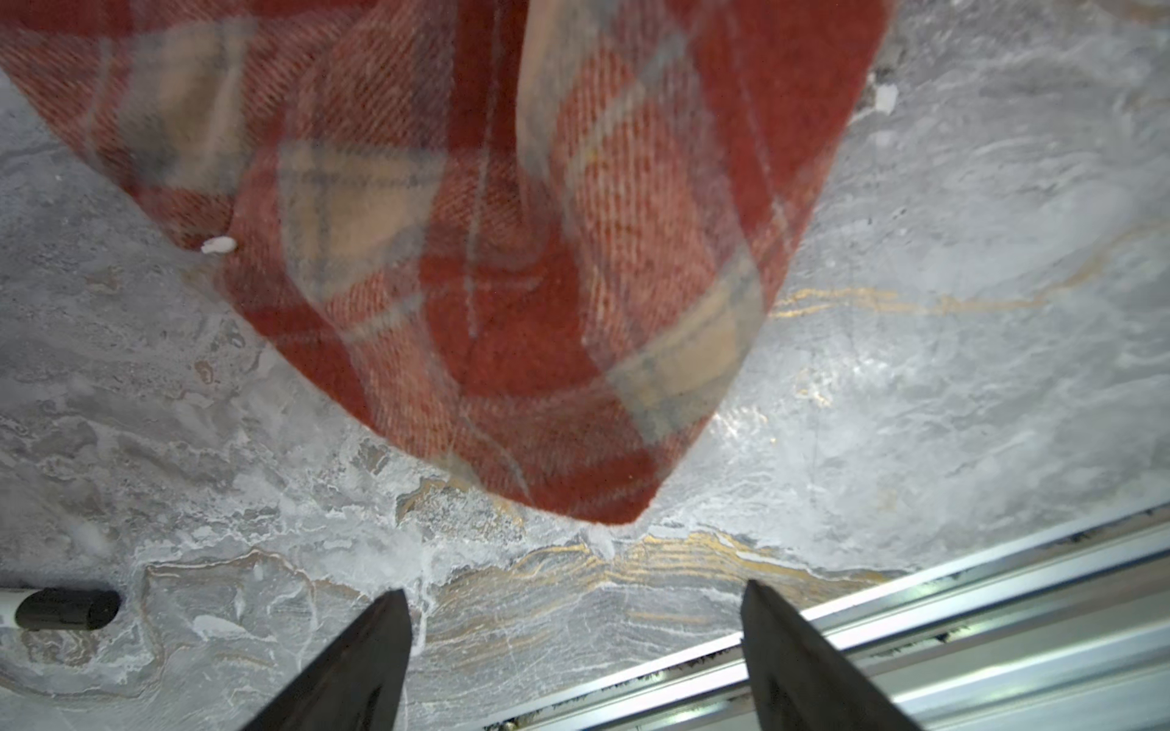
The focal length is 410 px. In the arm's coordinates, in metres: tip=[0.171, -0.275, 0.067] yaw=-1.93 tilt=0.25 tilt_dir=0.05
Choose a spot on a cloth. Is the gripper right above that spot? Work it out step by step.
Cloth: at (509, 191)
Going straight down, the gripper lands at: (590, 480)
Offset right in the picture: about -0.021 m
Offset up in the picture: about 0.090 m
Picture right, in the arm's axes = (cos(yaw), sin(yaw)) = (cos(-1.93), sin(-1.93)) = (-0.352, -0.936)
Picture up, in the arm's axes = (-sin(yaw), cos(yaw)) = (0.936, -0.352)
Move = offset right * picture right + offset up * picture up = -0.021 * (-0.352, -0.936) + 0.090 * (0.936, -0.352) = (0.092, -0.012) m
New position = tip + move = (0.171, -0.275) + (0.092, -0.012) = (0.263, -0.287) m
Distance to move = sqrt(0.092^2 + (-0.012)^2) = 0.093 m
Lined up (within 0.02 m)? 0.093 >= 0.02, so no
